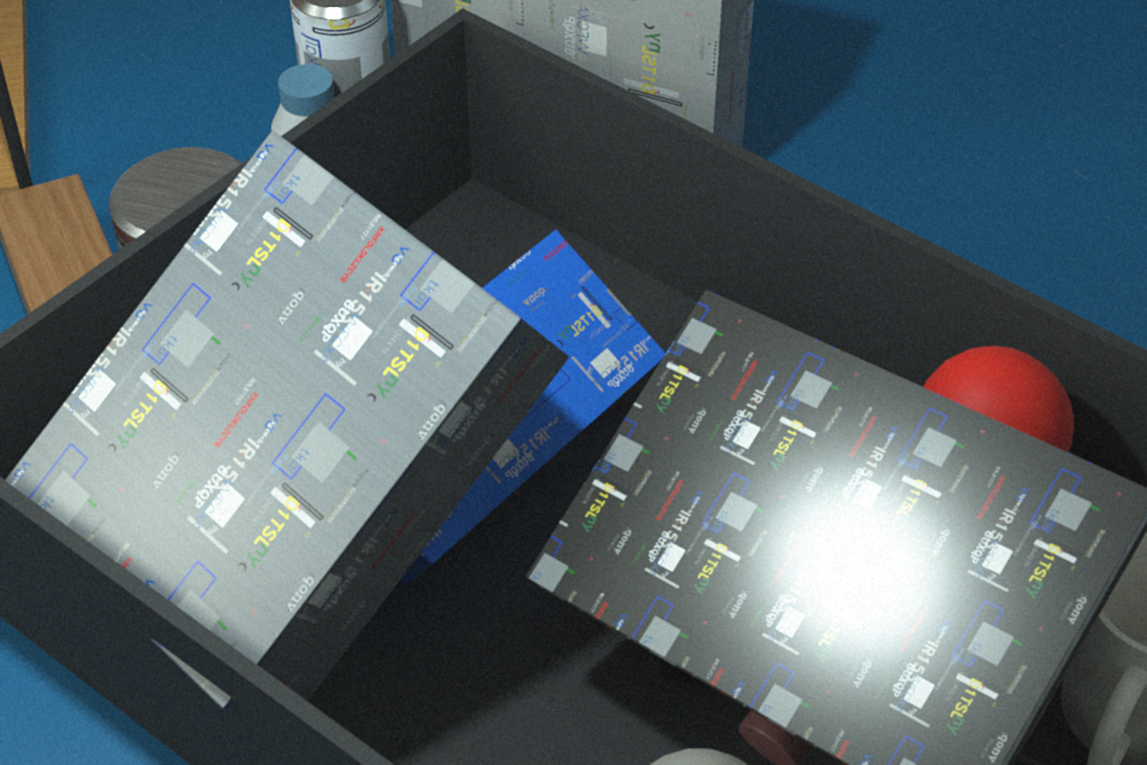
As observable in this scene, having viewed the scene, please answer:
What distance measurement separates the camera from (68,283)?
110.0cm

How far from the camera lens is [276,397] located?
876mm

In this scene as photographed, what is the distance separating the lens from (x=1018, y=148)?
1.235m

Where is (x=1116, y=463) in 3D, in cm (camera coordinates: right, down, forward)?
(26.9, 4.0, 99.4)

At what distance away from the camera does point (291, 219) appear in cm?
89.8

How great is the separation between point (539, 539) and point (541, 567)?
117 mm

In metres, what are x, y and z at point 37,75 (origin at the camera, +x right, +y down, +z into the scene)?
(-0.343, -0.196, 1.285)

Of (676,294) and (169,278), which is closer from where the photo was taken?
(169,278)

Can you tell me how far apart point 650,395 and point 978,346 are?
19.4cm

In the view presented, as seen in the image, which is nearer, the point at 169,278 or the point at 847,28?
the point at 169,278

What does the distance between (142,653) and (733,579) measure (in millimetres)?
261

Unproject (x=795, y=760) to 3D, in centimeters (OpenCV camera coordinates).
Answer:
(9.4, 16.0, 85.2)

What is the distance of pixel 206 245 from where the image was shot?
0.910 m

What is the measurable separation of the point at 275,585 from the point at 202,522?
1.88 inches

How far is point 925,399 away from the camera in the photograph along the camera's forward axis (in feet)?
2.832

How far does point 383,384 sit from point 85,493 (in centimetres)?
15.0

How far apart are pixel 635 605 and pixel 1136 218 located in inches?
18.91

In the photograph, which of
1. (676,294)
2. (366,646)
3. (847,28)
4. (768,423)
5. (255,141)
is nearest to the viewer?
(768,423)

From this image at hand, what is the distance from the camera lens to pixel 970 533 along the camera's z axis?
83.1 cm

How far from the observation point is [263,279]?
0.895 m

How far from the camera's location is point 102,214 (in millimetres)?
1193

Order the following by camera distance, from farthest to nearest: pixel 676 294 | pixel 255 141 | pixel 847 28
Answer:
pixel 847 28
pixel 255 141
pixel 676 294
